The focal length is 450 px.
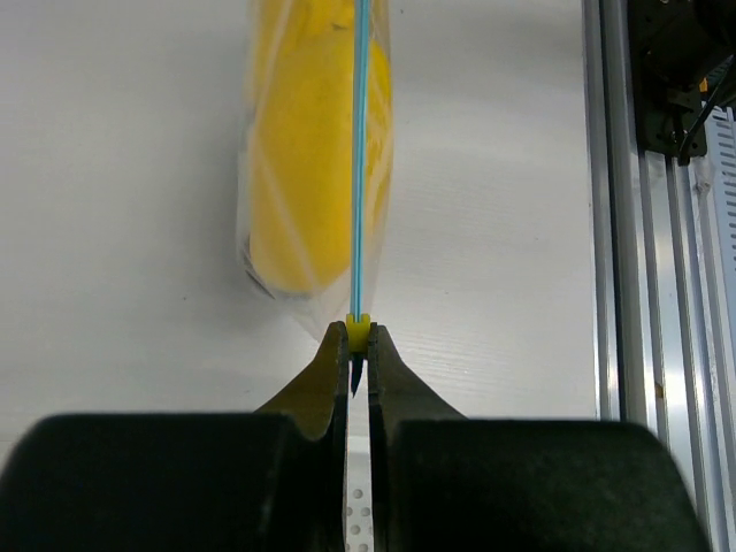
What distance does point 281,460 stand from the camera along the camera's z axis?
3.3cm

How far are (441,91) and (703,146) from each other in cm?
26.5

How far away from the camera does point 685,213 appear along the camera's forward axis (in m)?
0.41

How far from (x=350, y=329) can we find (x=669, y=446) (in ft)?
1.12

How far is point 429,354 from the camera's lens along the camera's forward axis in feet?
1.07

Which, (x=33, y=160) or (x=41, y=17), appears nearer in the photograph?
(x=33, y=160)

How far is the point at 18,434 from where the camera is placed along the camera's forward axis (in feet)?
0.86

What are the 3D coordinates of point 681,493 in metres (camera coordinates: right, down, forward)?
(0.022, 0.015, 0.031)

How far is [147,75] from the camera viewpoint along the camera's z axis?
0.34 meters

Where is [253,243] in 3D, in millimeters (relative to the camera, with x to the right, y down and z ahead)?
(-56, -18, 217)

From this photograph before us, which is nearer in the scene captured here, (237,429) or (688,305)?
(237,429)

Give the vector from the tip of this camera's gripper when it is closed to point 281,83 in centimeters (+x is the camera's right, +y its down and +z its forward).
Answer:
(-3.6, -10.3, 4.1)

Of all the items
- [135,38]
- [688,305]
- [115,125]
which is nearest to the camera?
[115,125]

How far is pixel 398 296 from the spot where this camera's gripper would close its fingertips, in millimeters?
187

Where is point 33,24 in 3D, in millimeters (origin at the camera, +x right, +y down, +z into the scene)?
(-251, -191, 332)

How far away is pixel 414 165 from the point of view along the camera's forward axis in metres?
0.37

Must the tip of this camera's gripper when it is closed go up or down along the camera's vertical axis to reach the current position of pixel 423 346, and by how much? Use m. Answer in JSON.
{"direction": "down", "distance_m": 0.029}

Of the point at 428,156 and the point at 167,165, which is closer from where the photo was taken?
the point at 167,165

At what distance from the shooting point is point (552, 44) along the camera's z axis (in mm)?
436

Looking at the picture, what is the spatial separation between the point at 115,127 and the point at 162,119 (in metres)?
0.03

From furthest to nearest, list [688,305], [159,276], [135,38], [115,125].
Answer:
[688,305]
[135,38]
[115,125]
[159,276]

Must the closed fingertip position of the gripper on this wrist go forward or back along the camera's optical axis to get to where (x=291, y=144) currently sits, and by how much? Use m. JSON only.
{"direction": "forward", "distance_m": 0.040}

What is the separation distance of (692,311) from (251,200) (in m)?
0.39

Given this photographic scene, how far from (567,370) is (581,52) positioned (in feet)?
1.04

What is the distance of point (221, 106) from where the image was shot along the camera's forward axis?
0.35m

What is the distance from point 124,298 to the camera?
0.29 m

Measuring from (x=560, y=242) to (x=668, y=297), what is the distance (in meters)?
0.11
